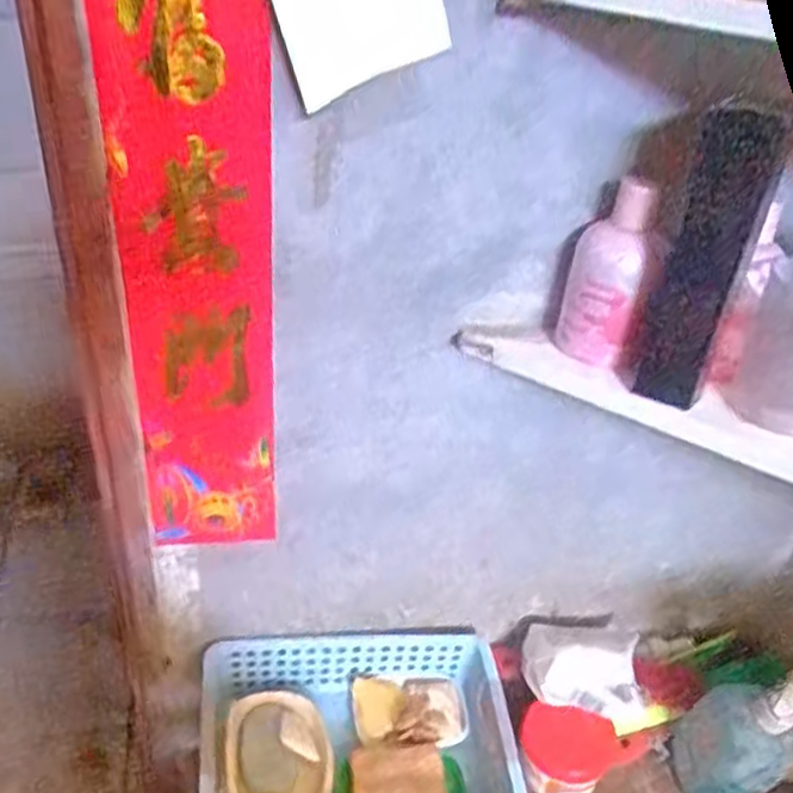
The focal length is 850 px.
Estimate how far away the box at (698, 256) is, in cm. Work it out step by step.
Endpoints: (755, 108), (645, 398)
Actual size ≈ 18.8 cm
Size in pixels = √((755 − 645)² + (398 − 108)²) = 310 px
Distance = focal length × actual size / size in pixels = 850 × 18.8 / 310 = 51.5 cm
